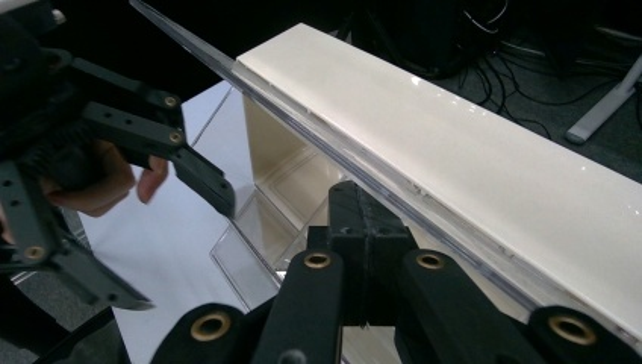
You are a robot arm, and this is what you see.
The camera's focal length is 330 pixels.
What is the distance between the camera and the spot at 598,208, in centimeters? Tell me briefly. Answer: I'd say 13.5cm.
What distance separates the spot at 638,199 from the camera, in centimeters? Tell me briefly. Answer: About 13.5cm.
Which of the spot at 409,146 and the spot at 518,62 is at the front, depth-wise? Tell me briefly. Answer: The spot at 409,146, it seems.
